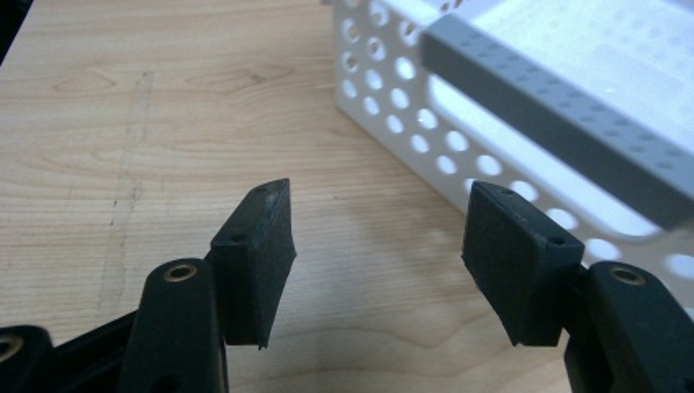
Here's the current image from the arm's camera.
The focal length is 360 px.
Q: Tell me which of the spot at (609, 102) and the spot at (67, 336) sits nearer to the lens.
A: Between the spot at (609, 102) and the spot at (67, 336), the one that comes first in depth is the spot at (67, 336).
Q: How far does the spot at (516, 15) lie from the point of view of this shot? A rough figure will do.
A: Looking through the camera, the spot at (516, 15) is about 25 cm away.
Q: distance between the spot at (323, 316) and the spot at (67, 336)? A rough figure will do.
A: The spot at (323, 316) and the spot at (67, 336) are 10 cm apart.
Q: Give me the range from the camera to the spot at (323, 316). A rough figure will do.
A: The camera is separated from the spot at (323, 316) by 14 cm.
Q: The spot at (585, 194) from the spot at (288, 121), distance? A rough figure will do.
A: The distance from the spot at (585, 194) to the spot at (288, 121) is 15 cm.
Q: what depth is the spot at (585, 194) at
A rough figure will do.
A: The picture puts the spot at (585, 194) at a depth of 17 cm.
